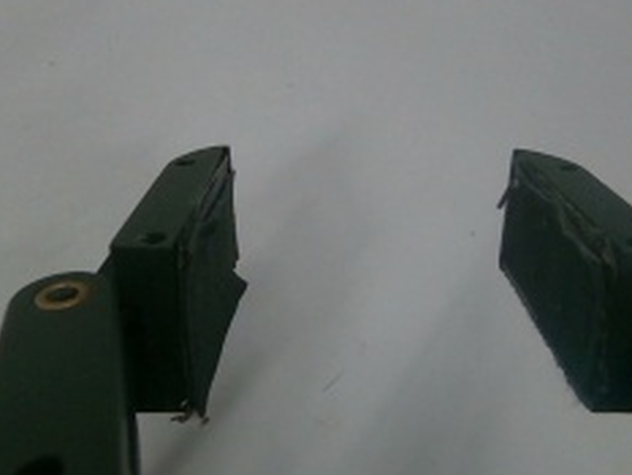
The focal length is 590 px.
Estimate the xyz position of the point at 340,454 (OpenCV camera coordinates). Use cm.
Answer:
(0.6, 4.9, 13.5)

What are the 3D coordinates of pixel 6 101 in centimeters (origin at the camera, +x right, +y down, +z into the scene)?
(-7.5, -3.3, 14.3)

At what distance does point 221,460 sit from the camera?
13.0cm

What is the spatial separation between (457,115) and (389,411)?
0.084m

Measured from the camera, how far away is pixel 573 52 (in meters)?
0.184

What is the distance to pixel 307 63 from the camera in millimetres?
163

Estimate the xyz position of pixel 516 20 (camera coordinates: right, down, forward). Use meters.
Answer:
(0.064, -0.070, 0.183)

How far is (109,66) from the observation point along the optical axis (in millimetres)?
151

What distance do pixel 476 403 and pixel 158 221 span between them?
97mm

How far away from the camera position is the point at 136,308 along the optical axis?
79mm

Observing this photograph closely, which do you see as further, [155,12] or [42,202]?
[155,12]

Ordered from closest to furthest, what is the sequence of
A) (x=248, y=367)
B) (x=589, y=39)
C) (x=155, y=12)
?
(x=248, y=367)
(x=155, y=12)
(x=589, y=39)

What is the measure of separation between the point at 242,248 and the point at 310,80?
2.05 inches

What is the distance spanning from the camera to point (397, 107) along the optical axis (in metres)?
0.165

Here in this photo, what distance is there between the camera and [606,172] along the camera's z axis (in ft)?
0.567

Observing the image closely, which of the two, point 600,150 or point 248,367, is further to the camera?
point 600,150

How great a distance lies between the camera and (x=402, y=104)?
6.51 inches

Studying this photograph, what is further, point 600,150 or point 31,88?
point 600,150

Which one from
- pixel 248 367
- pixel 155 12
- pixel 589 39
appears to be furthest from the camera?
pixel 589 39

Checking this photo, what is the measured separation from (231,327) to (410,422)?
0.156 ft

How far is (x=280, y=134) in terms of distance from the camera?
0.155m

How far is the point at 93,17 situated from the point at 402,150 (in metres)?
0.090

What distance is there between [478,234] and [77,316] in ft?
0.370
